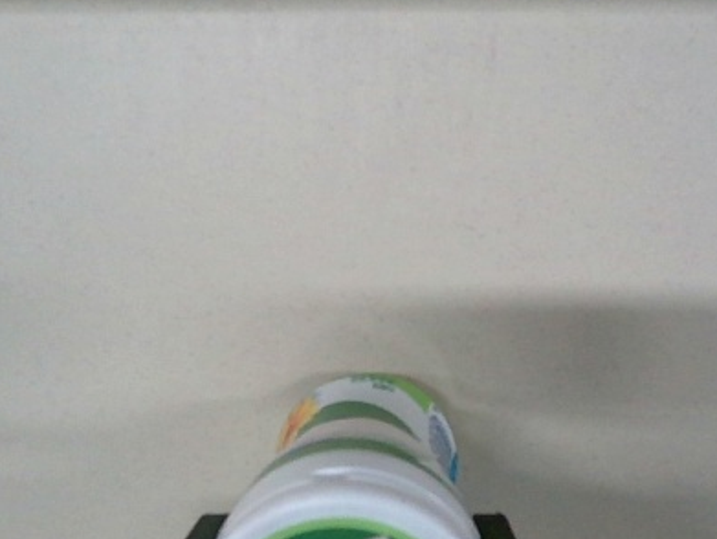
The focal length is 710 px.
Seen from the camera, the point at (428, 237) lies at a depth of 8.0 in.
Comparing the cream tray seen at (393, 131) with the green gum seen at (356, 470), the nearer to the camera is the green gum.
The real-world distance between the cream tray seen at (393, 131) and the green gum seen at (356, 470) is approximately 4.2 in.
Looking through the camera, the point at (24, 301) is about 8.6 in away.
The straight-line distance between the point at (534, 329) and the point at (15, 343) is 6.2 in.
